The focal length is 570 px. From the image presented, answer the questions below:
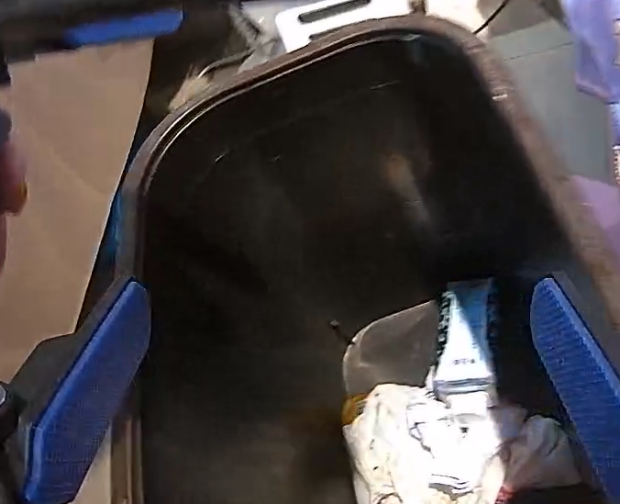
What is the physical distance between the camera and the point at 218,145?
335mm

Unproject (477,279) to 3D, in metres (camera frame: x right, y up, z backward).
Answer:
(0.143, -0.027, -0.474)

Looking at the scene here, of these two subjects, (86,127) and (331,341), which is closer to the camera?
(331,341)

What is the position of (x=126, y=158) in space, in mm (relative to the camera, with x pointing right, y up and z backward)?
(-389, 186, -1138)

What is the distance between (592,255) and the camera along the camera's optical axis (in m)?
0.183

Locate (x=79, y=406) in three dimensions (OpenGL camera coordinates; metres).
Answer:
(-0.038, -0.027, -0.087)

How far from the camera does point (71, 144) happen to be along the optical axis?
3.195 feet

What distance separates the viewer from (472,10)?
1150mm

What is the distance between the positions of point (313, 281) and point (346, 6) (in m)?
0.692

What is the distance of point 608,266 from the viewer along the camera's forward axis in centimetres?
17.9

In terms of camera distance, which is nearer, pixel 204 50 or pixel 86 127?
pixel 86 127

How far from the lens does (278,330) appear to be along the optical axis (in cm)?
44.7

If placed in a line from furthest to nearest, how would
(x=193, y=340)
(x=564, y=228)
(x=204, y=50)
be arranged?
(x=204, y=50) > (x=193, y=340) > (x=564, y=228)

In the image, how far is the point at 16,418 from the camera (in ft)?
0.255

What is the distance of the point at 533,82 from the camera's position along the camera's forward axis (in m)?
0.986

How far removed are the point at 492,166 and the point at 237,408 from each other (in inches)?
8.61

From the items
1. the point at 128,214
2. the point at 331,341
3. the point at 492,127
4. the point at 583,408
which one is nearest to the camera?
the point at 583,408

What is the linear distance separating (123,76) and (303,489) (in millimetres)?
995

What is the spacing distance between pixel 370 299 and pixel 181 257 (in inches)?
8.95

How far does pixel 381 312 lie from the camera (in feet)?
1.744

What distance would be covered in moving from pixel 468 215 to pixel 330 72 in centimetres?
15.4

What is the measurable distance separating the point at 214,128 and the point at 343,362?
0.284 meters

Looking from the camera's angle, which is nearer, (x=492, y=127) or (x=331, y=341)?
(x=492, y=127)
